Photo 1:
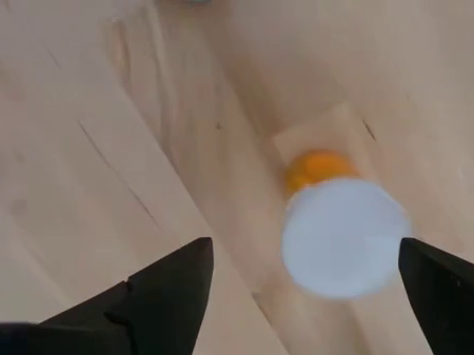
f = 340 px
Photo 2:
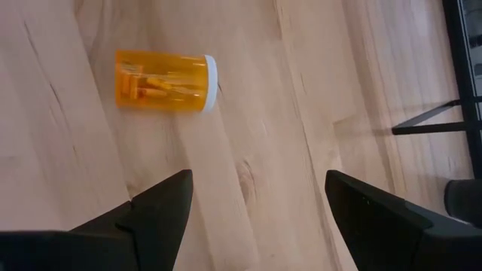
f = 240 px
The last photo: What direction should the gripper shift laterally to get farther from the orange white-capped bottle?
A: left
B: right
B
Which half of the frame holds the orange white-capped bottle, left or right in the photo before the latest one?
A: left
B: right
B
